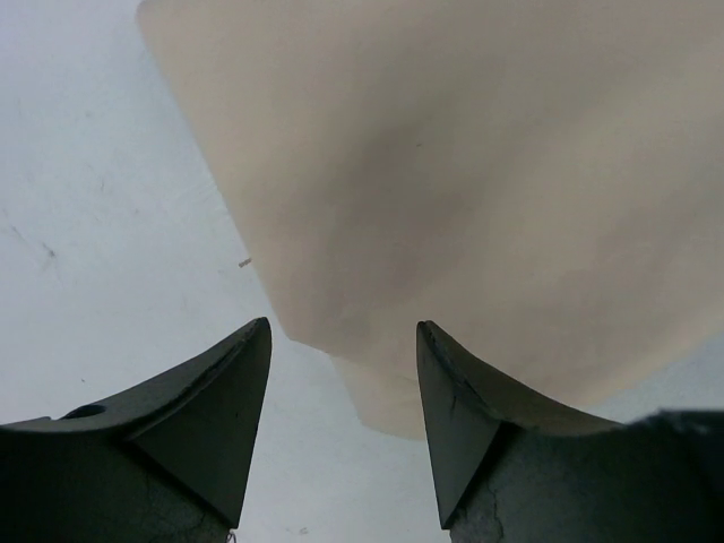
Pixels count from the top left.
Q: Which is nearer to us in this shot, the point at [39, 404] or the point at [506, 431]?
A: The point at [506, 431]
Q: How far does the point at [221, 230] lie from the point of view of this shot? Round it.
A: 26 centimetres
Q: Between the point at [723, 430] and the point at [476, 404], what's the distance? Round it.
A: 5 centimetres
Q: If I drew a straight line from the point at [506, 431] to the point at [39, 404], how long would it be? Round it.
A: 37 centimetres
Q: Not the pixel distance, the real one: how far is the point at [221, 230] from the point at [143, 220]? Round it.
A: 5 centimetres
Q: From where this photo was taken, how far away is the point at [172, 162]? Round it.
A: 25 centimetres
